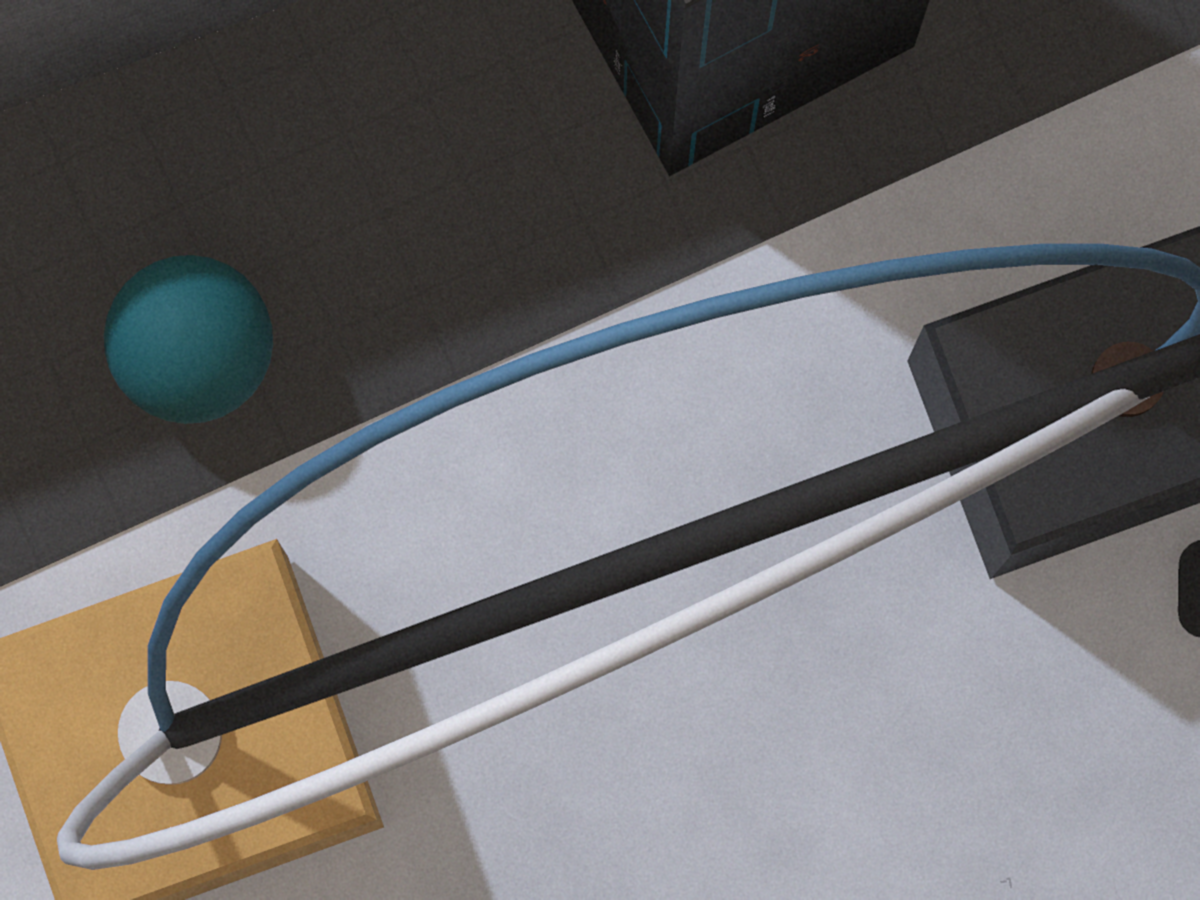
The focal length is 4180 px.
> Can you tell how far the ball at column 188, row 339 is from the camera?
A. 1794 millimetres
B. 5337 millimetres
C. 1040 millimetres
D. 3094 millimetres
C.
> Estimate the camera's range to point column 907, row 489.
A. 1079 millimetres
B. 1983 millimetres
A.
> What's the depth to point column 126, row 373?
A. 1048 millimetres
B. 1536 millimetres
A.
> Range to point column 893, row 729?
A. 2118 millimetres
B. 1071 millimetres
B.
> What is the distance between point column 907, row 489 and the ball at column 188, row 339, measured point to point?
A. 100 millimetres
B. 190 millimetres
B.
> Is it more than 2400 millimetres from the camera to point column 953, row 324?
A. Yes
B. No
B.
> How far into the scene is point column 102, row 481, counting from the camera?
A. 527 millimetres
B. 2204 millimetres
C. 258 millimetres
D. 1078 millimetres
D.
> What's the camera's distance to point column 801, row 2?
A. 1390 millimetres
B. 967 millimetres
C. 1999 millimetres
B.
